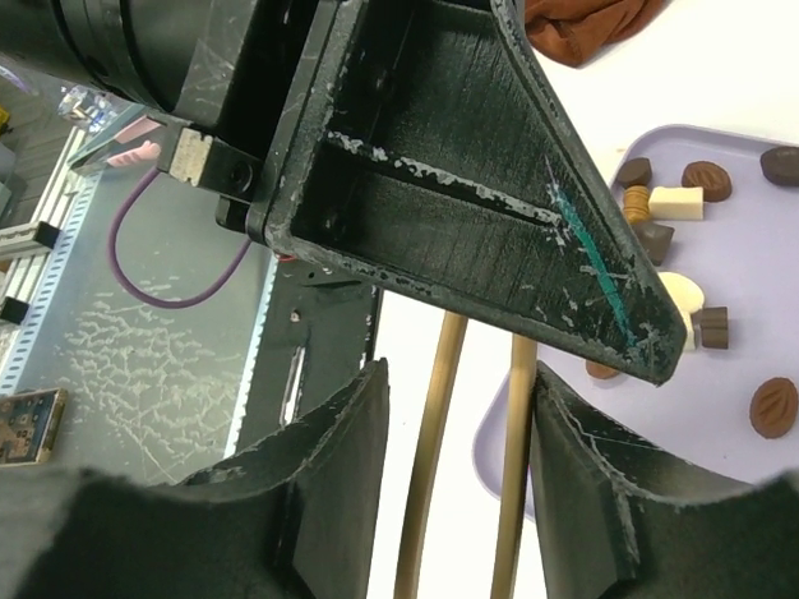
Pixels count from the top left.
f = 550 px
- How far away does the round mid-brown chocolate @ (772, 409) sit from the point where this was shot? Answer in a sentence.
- Looking through the camera, the round mid-brown chocolate @ (772, 409) is about 31.5cm away.
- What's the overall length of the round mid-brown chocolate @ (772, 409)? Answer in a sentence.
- The estimate for the length of the round mid-brown chocolate @ (772, 409) is 3.4cm.
